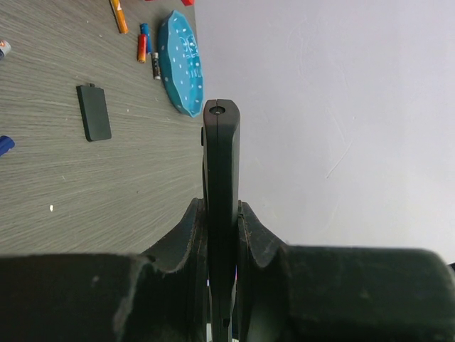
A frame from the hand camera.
**Question:** Relative to the fingertips, is the purple-and-blue battery near (144, 26) or the blue battery near (7, 144) nearer?
**Answer:** The blue battery

